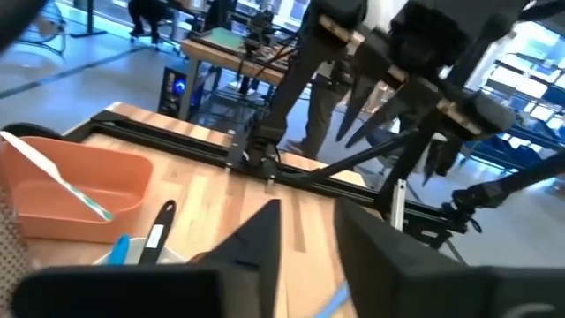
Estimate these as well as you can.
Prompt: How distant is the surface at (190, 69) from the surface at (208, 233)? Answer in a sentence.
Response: As the crow flies, the surface at (208, 233) to the surface at (190, 69) is 1.58 m.

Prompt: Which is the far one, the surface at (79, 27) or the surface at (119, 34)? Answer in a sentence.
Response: Comparing how far the surface at (79, 27) and the surface at (119, 34) are from the camera, the farther is the surface at (119, 34).

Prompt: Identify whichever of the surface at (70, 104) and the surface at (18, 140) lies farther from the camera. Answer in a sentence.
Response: Comparing how far the surface at (70, 104) and the surface at (18, 140) are from the camera, the farther is the surface at (70, 104).

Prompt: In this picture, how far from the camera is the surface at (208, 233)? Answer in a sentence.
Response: In camera coordinates, the surface at (208, 233) has a depth of 0.50 m.

